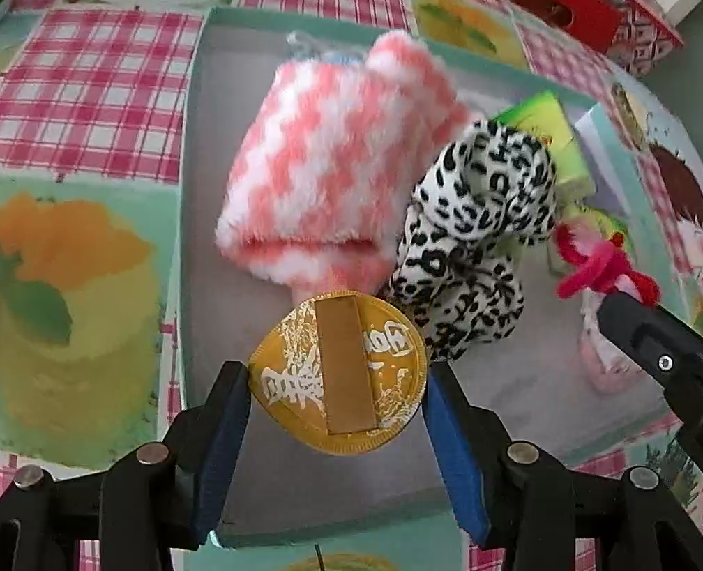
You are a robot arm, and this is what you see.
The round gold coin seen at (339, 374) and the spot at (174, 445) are 5.1 cm apart.
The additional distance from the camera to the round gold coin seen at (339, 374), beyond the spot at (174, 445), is 3.6 cm.
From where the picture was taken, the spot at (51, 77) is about 16.0 cm away.
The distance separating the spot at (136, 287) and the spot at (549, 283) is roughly 20.3 cm.
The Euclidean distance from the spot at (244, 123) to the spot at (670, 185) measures 41.0 cm.
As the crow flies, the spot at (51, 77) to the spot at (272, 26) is 12.0 cm.
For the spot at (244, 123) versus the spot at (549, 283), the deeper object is the spot at (549, 283).
